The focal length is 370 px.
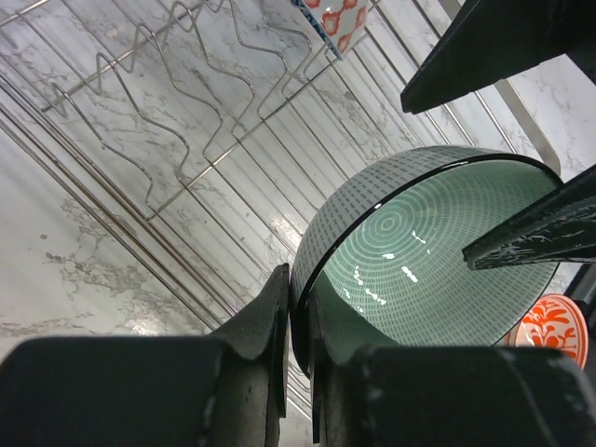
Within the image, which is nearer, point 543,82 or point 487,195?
point 487,195

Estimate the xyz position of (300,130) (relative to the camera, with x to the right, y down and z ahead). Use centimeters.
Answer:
(-0.3, -9.3, 36.1)

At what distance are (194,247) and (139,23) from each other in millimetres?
198

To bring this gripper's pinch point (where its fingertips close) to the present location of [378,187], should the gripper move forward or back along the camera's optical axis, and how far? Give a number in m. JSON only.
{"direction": "back", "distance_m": 0.039}

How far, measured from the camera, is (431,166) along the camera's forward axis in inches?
4.20

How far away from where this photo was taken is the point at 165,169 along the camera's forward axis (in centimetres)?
31.8

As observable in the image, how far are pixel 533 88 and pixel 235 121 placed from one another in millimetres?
396

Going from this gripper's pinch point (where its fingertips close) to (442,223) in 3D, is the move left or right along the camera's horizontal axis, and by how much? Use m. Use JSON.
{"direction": "right", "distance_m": 0.067}

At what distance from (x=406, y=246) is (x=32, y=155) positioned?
29.2 centimetres

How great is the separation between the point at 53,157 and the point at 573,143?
0.610m

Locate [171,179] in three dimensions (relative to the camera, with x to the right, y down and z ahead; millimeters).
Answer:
(-115, -40, 319)

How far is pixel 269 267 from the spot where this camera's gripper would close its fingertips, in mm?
202

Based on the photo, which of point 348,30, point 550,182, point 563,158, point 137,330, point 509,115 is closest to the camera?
point 550,182

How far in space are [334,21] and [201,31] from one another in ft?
0.469

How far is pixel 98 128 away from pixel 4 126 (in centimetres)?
6.5

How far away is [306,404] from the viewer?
0.058m

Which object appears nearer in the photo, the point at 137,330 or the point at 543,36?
the point at 543,36

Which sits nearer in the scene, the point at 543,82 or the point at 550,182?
the point at 550,182

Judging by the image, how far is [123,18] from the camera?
0.308 m

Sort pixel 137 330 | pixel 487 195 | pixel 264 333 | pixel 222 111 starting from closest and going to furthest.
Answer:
pixel 264 333 < pixel 487 195 < pixel 137 330 < pixel 222 111

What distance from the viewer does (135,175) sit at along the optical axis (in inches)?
12.18

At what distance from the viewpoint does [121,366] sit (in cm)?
3.3

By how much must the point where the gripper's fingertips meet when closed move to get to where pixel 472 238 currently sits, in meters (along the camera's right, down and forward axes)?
(0.080, -0.012, 0.019)

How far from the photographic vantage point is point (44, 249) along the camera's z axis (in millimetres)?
286

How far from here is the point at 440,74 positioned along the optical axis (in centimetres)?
16.9

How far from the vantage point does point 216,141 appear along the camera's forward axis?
333 millimetres

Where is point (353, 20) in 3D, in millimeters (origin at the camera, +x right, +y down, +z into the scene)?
(36, -148, 263)
